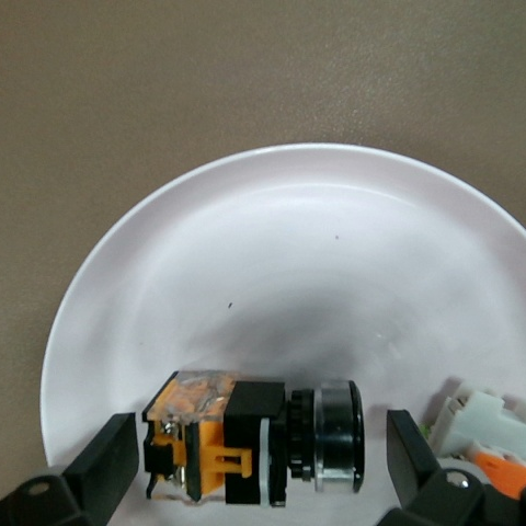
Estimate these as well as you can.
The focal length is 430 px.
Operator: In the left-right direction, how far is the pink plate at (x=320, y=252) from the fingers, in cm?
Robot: right 2.2 cm
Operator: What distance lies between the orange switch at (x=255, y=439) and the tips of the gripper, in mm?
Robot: 39 mm
